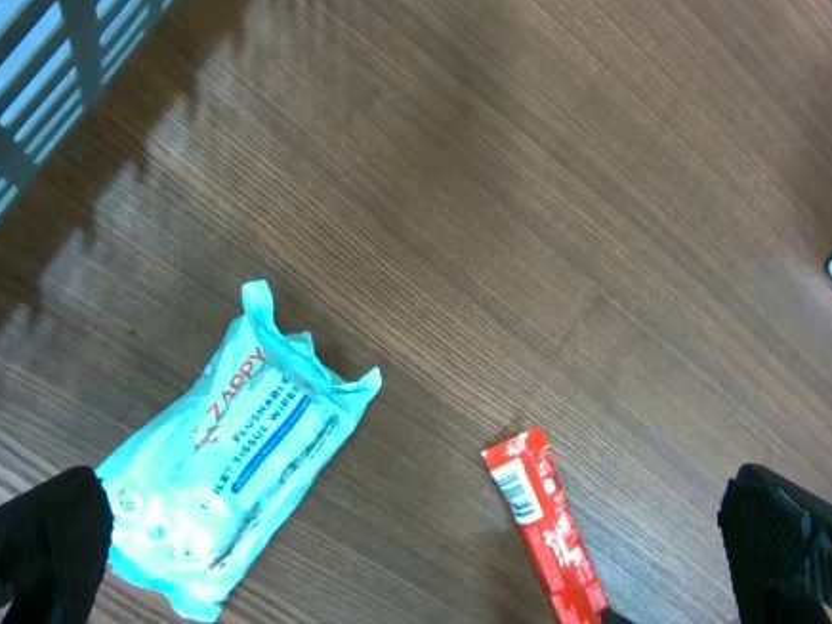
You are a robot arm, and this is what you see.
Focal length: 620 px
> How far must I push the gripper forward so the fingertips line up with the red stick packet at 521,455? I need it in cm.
18 cm.
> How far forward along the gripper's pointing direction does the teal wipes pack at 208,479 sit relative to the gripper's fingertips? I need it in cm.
11 cm.
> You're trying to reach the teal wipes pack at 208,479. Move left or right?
Left.
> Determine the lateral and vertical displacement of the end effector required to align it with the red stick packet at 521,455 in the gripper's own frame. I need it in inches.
Right by 2 in, then down by 6 in.
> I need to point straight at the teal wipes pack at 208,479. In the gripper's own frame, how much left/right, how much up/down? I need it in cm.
Left by 8 cm, then down by 11 cm.
